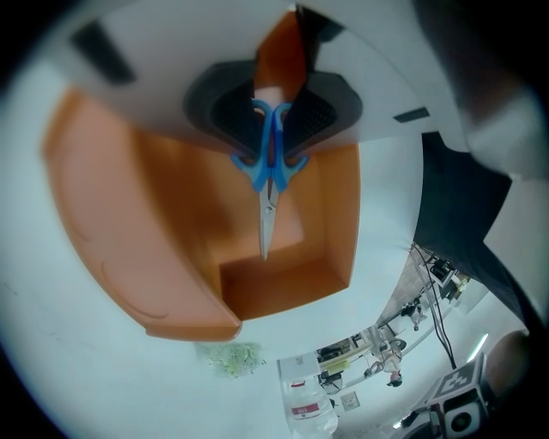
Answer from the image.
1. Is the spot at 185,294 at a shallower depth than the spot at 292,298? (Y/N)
Y.
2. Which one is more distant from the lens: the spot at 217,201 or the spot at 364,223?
The spot at 364,223.
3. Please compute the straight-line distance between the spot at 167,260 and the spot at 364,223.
20.8 cm.
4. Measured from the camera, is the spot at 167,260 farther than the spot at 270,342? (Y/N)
N.
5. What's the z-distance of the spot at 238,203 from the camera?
11.9 cm.
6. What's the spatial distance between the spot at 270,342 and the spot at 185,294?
34.9 cm.
